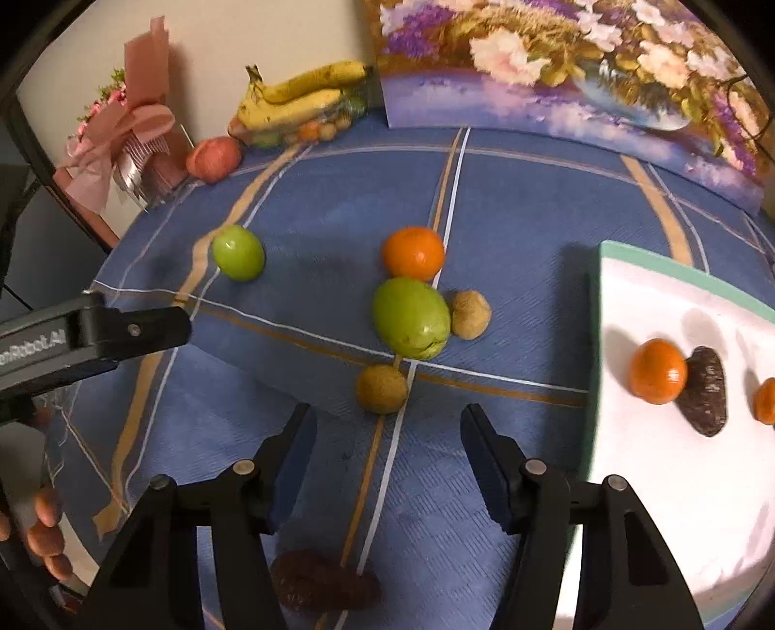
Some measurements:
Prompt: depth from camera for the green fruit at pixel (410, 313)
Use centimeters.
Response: 14.3 centimeters.

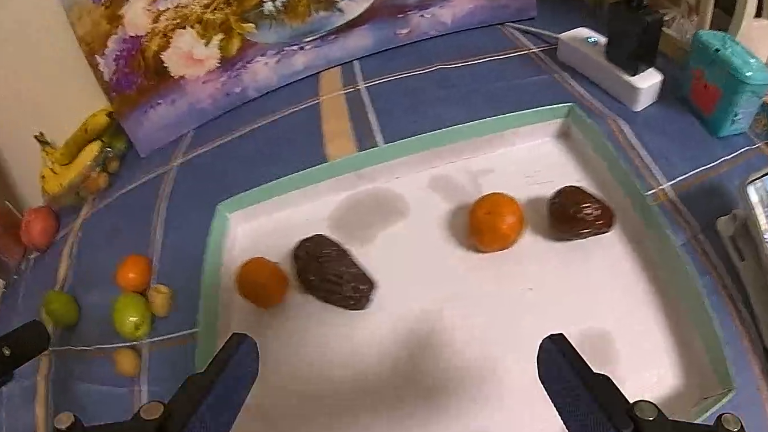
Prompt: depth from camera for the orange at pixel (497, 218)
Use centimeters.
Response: 19.2 centimeters.

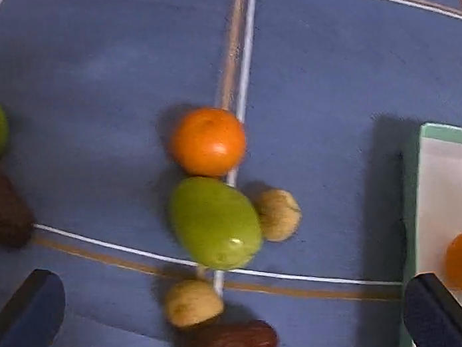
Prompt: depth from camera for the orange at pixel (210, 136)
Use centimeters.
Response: 20.6 centimeters.

